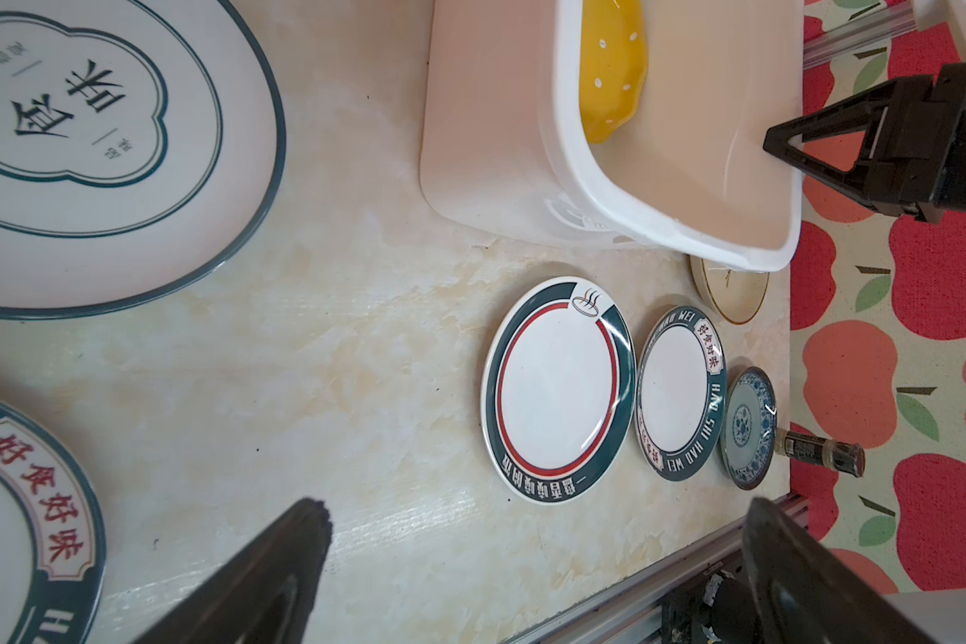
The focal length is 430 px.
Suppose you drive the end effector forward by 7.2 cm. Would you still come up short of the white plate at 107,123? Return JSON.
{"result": true}
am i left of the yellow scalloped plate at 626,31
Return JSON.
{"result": true}
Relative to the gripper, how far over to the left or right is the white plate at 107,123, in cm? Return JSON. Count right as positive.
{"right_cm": -20.7}
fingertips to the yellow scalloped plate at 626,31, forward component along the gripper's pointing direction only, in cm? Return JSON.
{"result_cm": 35.4}
